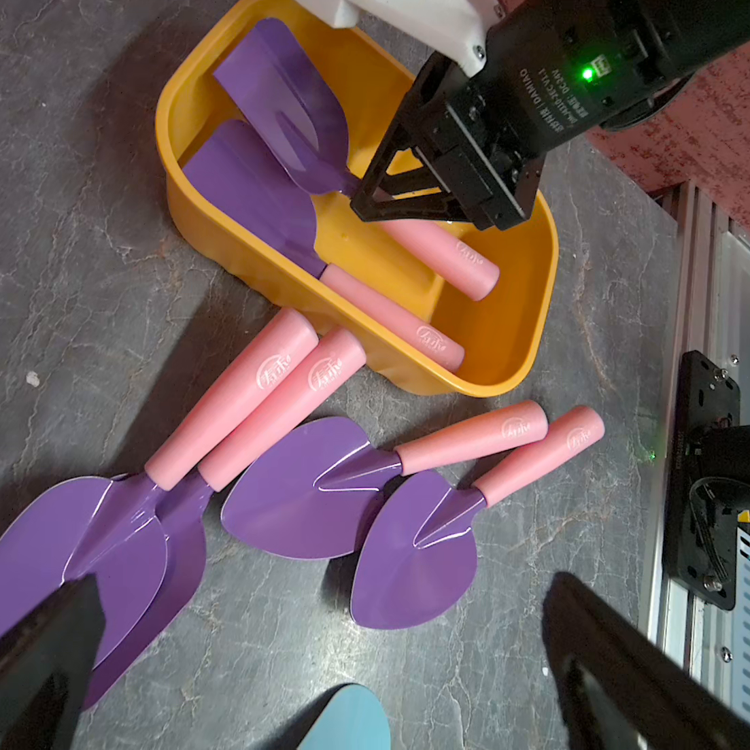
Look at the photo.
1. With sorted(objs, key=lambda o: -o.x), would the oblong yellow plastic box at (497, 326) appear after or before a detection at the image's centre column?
Before.
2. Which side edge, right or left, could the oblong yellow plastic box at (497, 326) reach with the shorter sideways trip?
Right.
